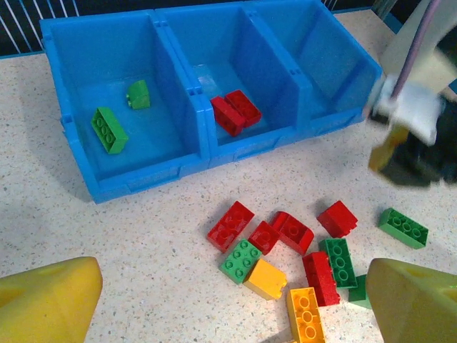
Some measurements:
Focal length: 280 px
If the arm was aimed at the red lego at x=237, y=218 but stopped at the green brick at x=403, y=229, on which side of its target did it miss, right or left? Right
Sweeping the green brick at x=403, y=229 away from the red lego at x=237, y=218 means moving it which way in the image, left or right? Right
